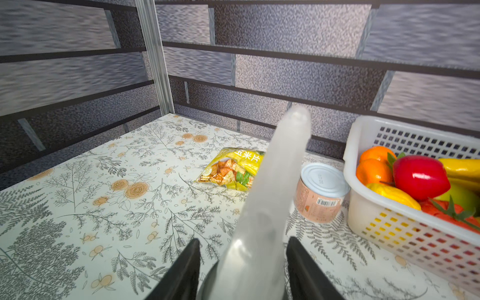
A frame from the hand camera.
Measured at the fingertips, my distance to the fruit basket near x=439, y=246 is 23.9 centimetres.
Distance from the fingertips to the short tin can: 20.3 centimetres.
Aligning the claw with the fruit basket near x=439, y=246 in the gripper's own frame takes 21.6 centimetres to the right and 8.2 centimetres down.
